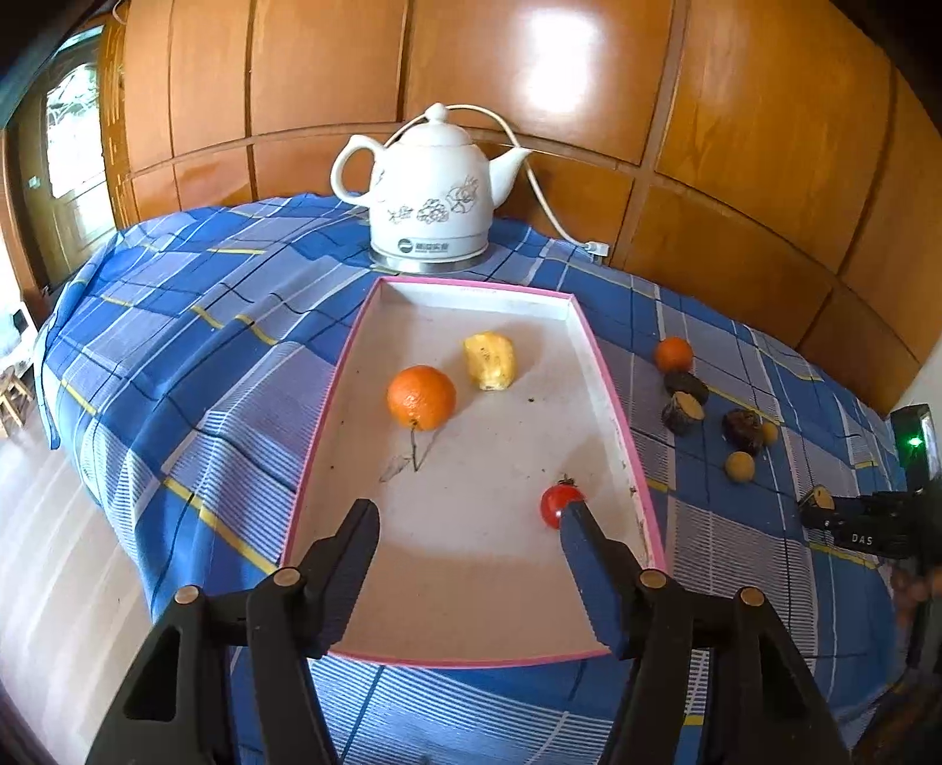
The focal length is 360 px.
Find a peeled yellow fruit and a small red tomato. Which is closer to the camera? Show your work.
Peeled yellow fruit: pixel (488, 352), depth: about 26.0 cm
Small red tomato: pixel (564, 492), depth: about 18.9 cm
Compare the depths: 18.9 < 26.0
Answer: small red tomato
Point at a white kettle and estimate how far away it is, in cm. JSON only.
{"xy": [433, 195], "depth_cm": 33.0}
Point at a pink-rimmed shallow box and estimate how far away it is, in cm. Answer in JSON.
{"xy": [469, 580], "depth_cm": 17.5}
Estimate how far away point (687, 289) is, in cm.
48.2
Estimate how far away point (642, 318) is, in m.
0.39
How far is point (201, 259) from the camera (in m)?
0.41
